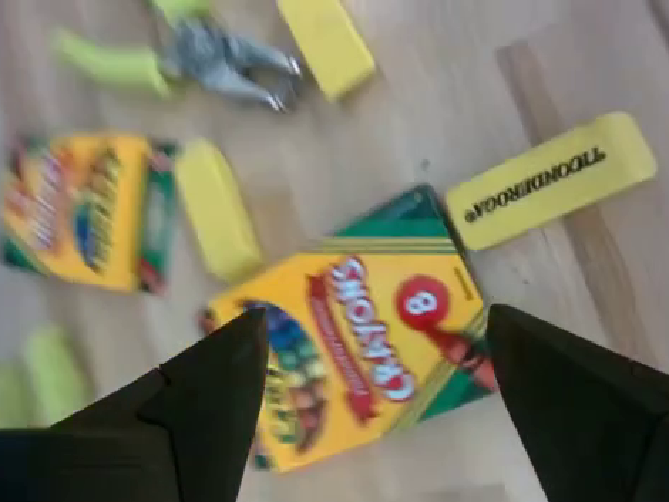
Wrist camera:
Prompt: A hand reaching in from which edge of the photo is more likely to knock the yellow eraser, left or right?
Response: right

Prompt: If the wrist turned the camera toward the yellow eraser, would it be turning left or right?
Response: right

